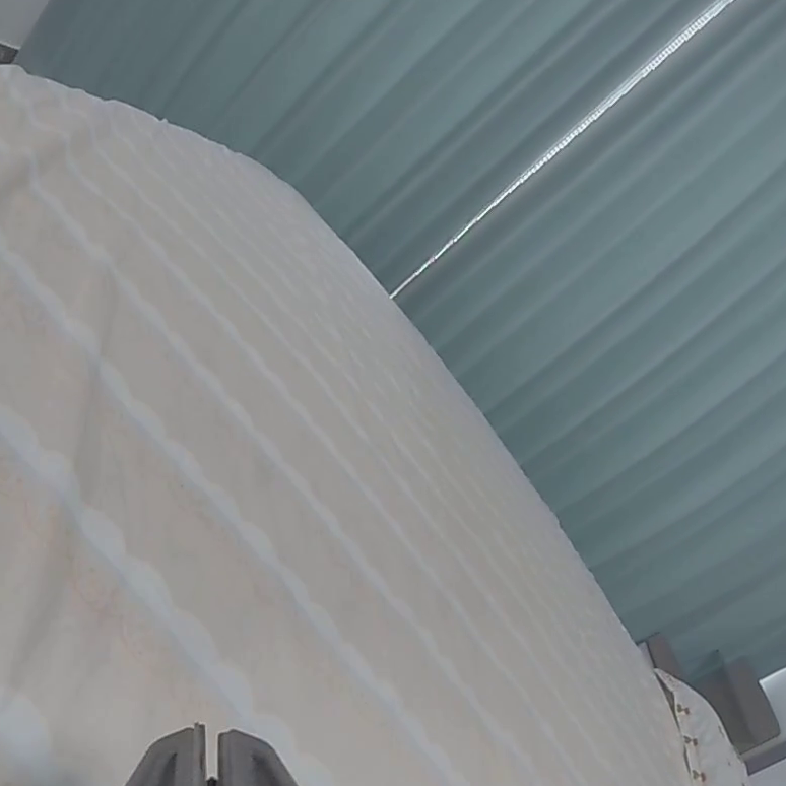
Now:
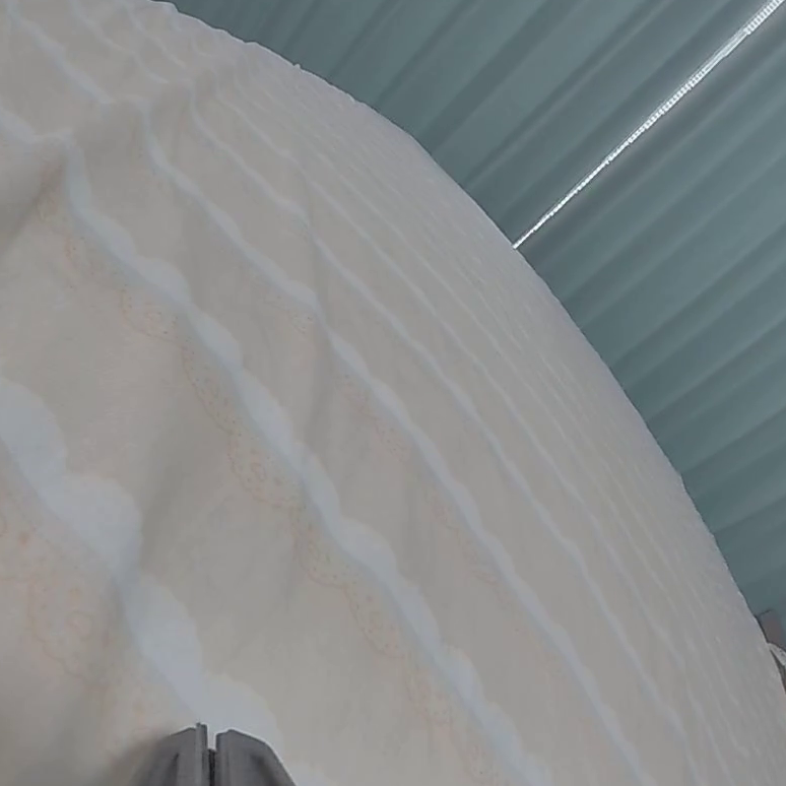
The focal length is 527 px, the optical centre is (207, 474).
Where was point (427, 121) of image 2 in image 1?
[314, 163]
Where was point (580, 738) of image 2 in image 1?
out of view
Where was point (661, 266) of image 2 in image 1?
[544, 307]
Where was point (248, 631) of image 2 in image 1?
out of view
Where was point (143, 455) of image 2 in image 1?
out of view
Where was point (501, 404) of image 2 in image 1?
[324, 523]
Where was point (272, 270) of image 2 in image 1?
[26, 434]
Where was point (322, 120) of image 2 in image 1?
[175, 185]
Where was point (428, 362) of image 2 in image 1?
[228, 499]
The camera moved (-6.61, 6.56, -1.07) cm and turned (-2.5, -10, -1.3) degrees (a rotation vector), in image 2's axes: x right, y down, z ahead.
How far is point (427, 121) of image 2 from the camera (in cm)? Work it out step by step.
Match in image 1: (314, 163)
Lens distortion: too large to triangulate
Depth ≈ 124.5 cm
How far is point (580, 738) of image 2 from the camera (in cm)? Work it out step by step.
Match in image 1: out of view, so can't triangulate
Depth ≈ 18.5 cm
